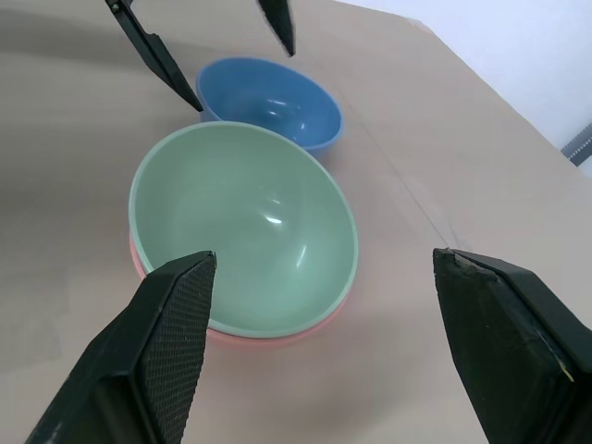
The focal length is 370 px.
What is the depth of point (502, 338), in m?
0.067
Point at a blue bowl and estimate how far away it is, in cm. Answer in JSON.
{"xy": [255, 92], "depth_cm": 33.5}
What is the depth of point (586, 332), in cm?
5.9
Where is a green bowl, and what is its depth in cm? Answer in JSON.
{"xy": [228, 189], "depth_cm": 24.9}
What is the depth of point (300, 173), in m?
0.252
